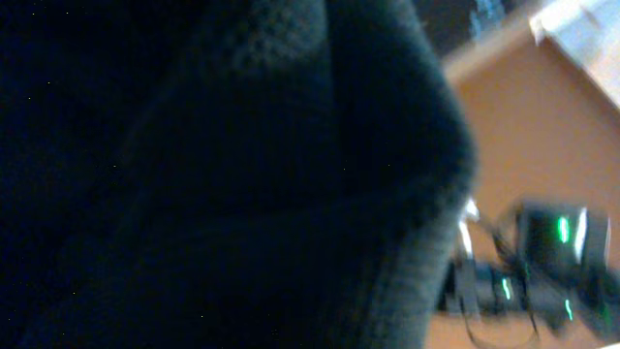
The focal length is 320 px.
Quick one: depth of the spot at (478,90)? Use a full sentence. The distance from the camera to the spot at (478,90) comes out to 99.5 centimeters.
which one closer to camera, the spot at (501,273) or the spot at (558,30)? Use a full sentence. Comparing how far the spot at (501,273) and the spot at (558,30) are from the camera, the nearer is the spot at (501,273).
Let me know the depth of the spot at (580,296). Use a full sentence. The camera sees the spot at (580,296) at a depth of 30.4 centimeters.
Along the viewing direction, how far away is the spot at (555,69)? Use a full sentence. The distance from the camera to the spot at (555,69) is 96.3 centimeters.
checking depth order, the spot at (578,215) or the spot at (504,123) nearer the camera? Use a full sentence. Of the spot at (578,215) and the spot at (504,123), the shallower in depth is the spot at (578,215).
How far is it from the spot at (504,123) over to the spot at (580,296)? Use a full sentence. The straight-line distance between the spot at (504,123) and the spot at (580,296) is 79.4 centimeters.
